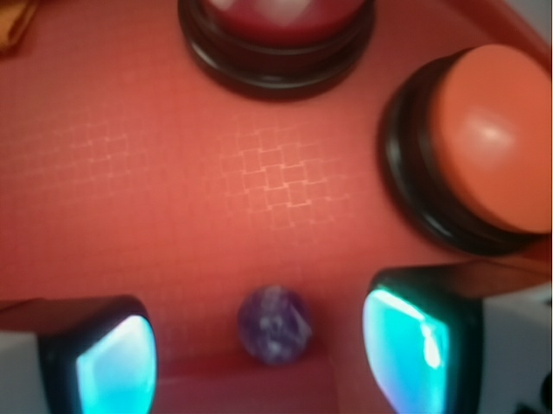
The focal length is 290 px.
Operator: Estimate the distance between the camera and the surface at (97, 291).
1. 114 mm 2. 437 mm 3. 856 mm 4. 223 mm
Robot: 1.
Operator: Depth to the surface at (233, 273), please.
1. 28 mm 2. 73 mm 3. 45 mm 4. 117 mm
Robot: 4.
Operator: Tell me the distance from the camera to the surface at (54, 130).
1. 207 mm 2. 121 mm 3. 71 mm
Robot: 2.
